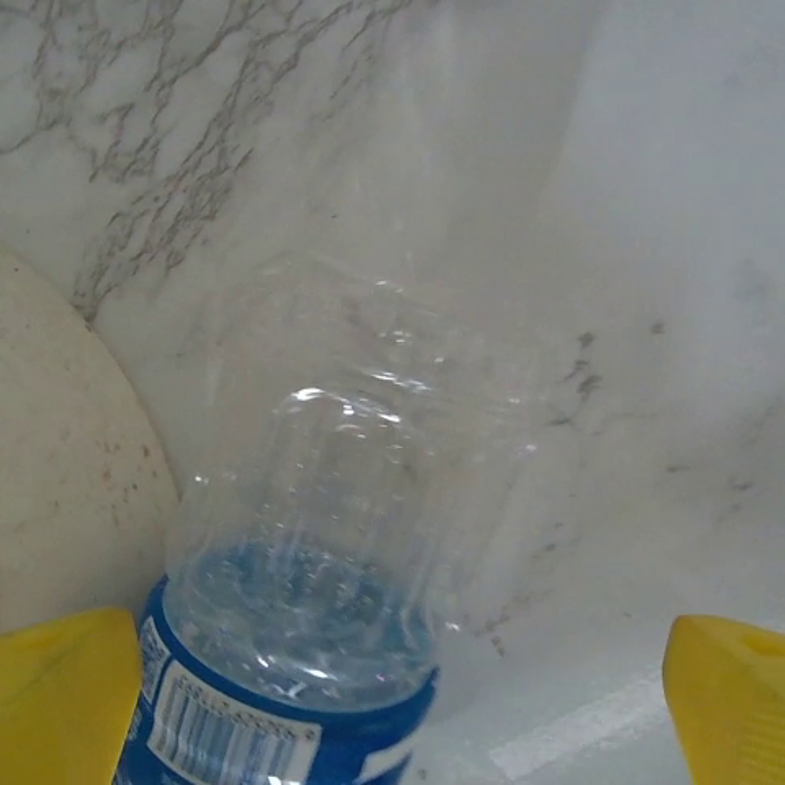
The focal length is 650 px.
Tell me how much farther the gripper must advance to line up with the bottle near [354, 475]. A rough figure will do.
approx. 7 centimeters
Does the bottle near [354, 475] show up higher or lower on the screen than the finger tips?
higher
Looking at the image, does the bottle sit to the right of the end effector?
no
